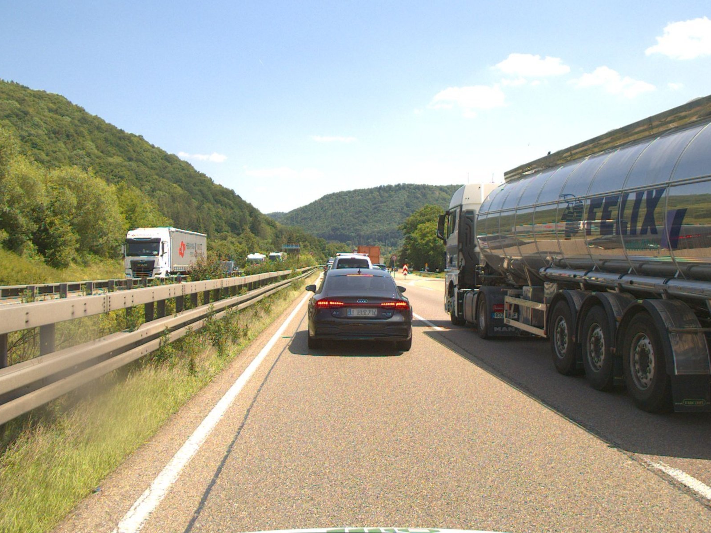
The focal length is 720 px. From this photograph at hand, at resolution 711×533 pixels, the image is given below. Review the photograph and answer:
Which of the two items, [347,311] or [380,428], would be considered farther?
[347,311]

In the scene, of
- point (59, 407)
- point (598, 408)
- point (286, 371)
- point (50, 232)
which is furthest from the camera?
point (50, 232)

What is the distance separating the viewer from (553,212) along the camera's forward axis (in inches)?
447

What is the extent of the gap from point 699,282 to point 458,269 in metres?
11.6

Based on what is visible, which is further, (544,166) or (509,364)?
(544,166)

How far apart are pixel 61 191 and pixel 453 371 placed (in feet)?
206

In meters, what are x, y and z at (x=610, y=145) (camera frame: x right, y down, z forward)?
(3.89, -1.75, 10.99)

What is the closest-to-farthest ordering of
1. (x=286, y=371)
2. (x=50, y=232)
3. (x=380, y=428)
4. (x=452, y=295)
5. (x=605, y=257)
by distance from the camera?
(x=380, y=428) < (x=605, y=257) < (x=286, y=371) < (x=452, y=295) < (x=50, y=232)

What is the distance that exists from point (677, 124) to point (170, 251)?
42.2 meters

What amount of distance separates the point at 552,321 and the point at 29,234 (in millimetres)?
61601

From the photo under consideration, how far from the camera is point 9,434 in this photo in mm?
5493

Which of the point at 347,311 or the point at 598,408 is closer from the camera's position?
the point at 598,408

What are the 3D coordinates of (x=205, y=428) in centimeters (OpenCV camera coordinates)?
(-141, 145, 673)

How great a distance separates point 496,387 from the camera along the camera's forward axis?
30.3 feet

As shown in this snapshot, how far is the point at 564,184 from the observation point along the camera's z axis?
1130 cm

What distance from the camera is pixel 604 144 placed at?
11049 mm

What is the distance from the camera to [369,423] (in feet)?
23.0

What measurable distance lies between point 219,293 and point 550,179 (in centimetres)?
765

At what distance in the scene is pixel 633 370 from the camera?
27.0 ft

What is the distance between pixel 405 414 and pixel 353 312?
14.3 feet

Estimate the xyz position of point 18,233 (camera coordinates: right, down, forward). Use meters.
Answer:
(-28.84, -2.66, 60.97)

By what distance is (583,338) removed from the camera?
9.66 meters

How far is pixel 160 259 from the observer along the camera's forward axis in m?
47.3
